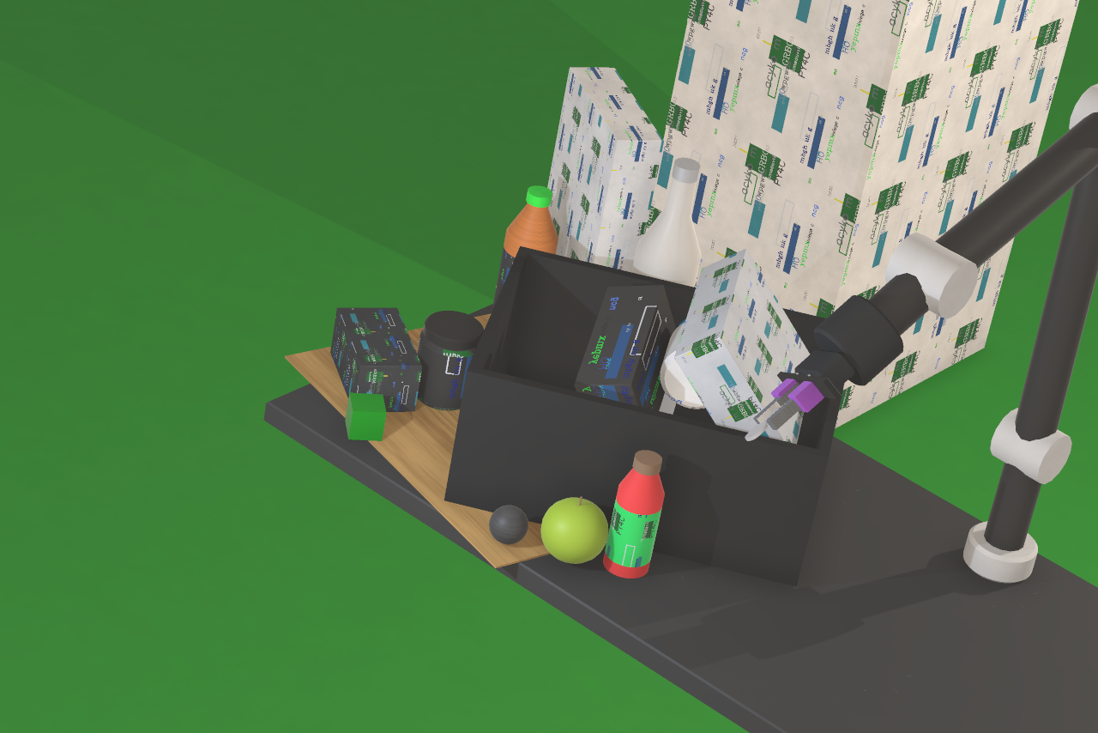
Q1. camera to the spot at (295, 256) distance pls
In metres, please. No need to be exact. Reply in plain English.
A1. Roughly 5.6 m from the viewpoint.

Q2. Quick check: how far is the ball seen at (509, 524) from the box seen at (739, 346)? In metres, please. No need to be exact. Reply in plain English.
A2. Just about 0.3 m.

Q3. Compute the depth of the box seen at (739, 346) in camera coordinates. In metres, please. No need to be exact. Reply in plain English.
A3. I'd say 3.4 m.

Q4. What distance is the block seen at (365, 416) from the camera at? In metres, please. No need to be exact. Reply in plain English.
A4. It's roughly 3.5 m from the lens.

